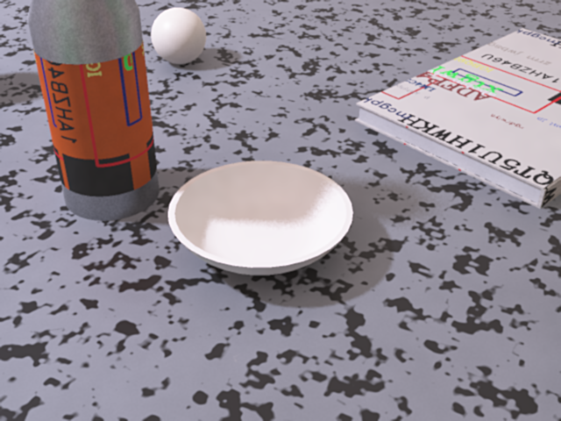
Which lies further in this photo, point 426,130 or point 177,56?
point 177,56

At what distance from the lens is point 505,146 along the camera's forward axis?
40.5 centimetres

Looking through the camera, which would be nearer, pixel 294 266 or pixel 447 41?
pixel 294 266

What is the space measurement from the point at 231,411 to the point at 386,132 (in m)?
0.230

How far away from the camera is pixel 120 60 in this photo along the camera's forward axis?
0.322 m

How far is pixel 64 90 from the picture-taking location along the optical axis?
32.4 centimetres

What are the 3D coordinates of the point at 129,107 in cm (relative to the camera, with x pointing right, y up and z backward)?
(-7.2, 4.9, -33.7)

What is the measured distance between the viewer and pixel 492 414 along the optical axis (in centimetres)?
26.6

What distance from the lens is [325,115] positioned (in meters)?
0.461

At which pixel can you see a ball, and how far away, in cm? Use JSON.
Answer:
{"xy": [178, 35], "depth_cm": 49.9}

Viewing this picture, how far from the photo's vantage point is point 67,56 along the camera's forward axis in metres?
0.313

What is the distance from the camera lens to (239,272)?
0.312 m

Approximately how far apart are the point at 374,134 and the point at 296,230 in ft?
0.382

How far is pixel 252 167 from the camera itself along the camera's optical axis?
373mm

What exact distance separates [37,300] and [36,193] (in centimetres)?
8.9

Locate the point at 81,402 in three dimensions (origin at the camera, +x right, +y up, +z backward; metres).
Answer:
(-0.076, -0.073, -0.270)

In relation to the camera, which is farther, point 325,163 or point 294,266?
point 325,163

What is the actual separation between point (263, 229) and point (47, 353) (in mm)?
118
